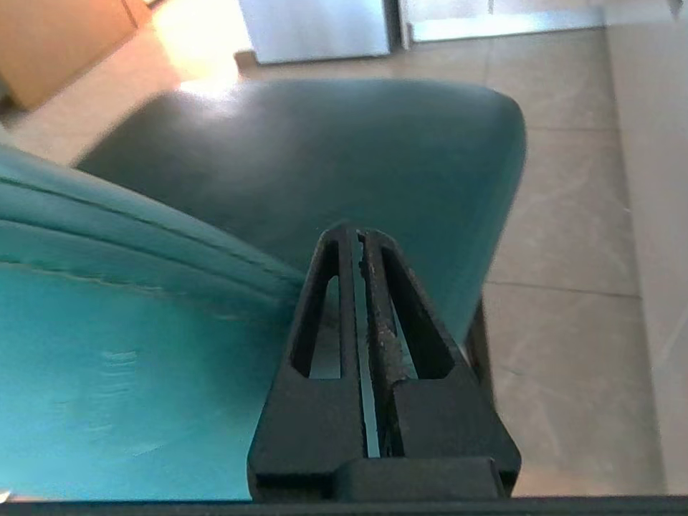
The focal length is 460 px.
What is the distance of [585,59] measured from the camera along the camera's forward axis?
1566mm

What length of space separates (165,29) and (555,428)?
2.947m

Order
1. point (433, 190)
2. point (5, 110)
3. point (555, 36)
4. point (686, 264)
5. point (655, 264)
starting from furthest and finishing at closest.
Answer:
1. point (5, 110)
2. point (555, 36)
3. point (655, 264)
4. point (686, 264)
5. point (433, 190)

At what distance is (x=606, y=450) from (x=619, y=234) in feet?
1.637

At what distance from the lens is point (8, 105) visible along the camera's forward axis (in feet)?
7.456

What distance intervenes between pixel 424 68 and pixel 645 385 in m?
1.334

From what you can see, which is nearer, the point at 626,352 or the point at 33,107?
the point at 626,352

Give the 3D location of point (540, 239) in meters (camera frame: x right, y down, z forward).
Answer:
(0.444, -0.042, 1.072)

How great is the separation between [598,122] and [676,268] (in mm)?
801

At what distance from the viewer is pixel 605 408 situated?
2.587ft

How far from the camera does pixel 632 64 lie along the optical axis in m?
1.163

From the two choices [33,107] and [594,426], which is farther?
[33,107]

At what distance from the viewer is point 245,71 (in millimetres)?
2017

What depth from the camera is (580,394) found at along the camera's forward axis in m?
0.813

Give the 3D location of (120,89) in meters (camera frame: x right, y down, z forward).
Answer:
(-1.096, -0.821, 2.189)

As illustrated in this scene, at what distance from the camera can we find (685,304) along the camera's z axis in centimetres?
61.6

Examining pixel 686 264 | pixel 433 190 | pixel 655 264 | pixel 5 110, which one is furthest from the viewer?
pixel 5 110

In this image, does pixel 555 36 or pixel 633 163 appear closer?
pixel 633 163

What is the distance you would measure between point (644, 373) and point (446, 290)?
741 mm

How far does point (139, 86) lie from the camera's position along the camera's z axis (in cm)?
216.0

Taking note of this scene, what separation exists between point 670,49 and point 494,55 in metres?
0.952

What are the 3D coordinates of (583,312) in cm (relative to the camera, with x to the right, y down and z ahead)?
(46.8, 10.8, 92.5)

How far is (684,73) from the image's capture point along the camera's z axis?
732 millimetres
